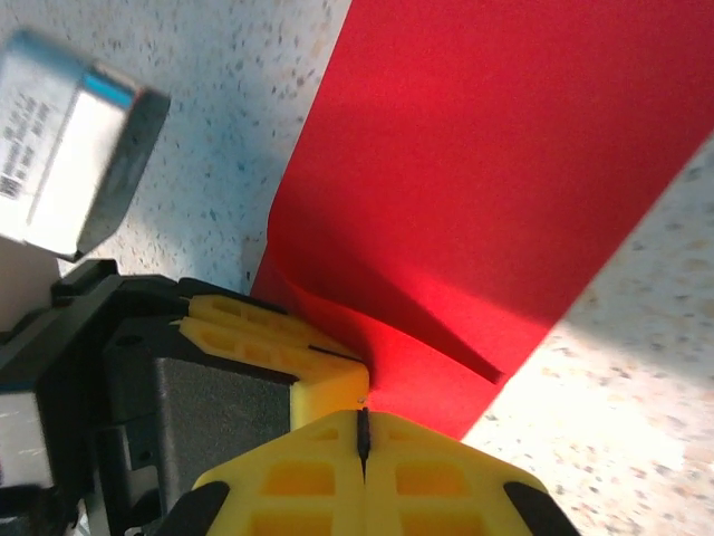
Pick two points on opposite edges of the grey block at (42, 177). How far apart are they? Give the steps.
Physical size ≈ 4.2 cm
Edges: (16, 240), (92, 62)
Apparent size = √((92 − 16)² + (240 − 62)²) = 194 px
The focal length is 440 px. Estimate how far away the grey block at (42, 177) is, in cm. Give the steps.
Depth = focal length × physical size / apparent size = 440 × 4.2 / 194 = 9.5 cm
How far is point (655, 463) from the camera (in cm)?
10.7
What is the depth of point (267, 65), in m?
0.15
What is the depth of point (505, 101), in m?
0.11
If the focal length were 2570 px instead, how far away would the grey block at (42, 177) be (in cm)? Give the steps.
Depth = focal length × physical size / apparent size = 2570 × 4.2 / 194 = 55.6 cm
